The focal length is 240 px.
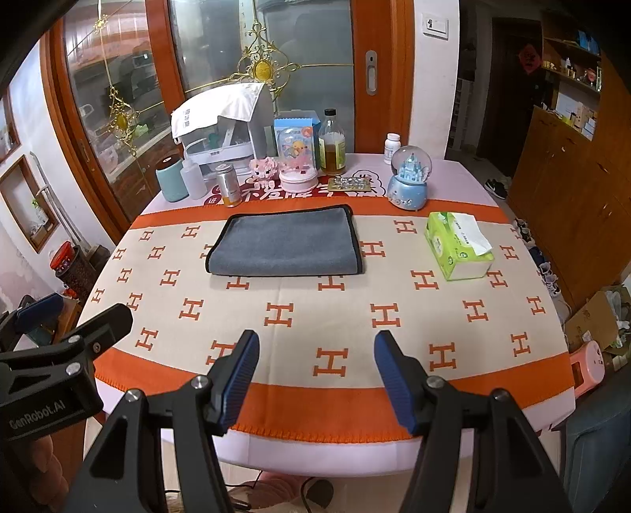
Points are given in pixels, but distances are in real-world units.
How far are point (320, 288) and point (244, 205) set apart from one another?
34.1cm

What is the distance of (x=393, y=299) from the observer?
0.395 m

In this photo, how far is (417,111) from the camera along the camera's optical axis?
0.634m

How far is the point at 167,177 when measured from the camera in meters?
0.598

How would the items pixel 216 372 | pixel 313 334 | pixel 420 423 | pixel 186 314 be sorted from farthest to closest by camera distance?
pixel 186 314 > pixel 313 334 > pixel 216 372 > pixel 420 423

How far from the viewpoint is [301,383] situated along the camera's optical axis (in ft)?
1.041

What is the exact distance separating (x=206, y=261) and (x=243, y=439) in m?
0.324

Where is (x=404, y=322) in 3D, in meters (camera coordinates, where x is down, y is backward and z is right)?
(0.083, -0.365, 0.142)

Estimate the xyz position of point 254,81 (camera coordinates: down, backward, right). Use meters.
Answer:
(-0.631, -0.597, -0.205)

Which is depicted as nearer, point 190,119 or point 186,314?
point 186,314

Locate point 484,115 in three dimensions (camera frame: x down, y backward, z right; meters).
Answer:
(-2.119, -2.169, 2.282)

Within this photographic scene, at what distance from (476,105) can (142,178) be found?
11.931 ft

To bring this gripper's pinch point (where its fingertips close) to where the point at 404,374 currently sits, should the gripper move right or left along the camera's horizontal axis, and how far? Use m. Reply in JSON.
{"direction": "right", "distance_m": 0.035}

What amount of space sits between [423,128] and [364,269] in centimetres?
62.5

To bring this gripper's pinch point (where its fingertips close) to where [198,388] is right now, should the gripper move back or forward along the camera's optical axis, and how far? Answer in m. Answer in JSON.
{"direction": "back", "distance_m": 0.052}

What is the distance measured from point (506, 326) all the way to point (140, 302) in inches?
28.99

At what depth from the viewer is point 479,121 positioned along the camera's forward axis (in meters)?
2.277

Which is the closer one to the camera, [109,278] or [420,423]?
[420,423]

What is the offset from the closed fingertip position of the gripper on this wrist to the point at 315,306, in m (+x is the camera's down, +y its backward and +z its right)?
(0.022, -0.268, -0.002)

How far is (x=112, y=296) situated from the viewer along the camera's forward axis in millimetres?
436

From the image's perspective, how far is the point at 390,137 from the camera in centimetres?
64.6

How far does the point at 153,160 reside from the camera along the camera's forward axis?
2.810ft

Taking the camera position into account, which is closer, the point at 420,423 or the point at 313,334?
the point at 420,423

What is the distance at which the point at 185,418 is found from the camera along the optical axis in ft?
0.203

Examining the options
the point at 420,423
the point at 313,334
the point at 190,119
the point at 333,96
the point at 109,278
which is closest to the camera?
the point at 420,423

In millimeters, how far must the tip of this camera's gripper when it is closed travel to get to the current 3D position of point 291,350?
240

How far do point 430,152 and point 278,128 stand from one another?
557mm
